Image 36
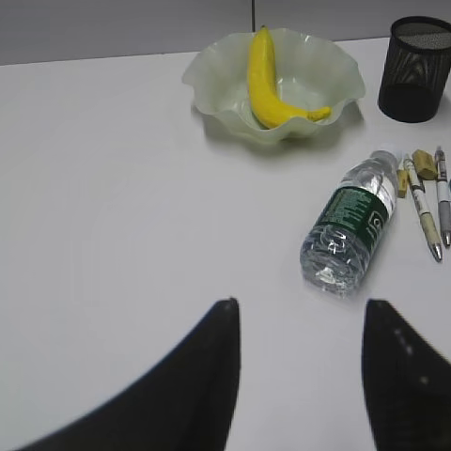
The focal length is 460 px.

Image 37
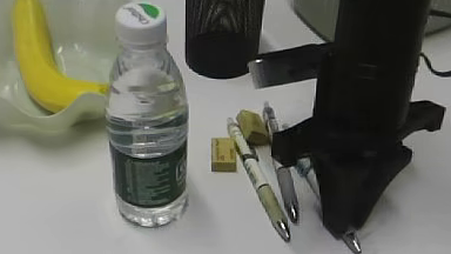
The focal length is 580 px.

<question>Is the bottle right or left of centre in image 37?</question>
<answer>left</answer>
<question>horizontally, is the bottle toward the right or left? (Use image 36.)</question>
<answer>right</answer>
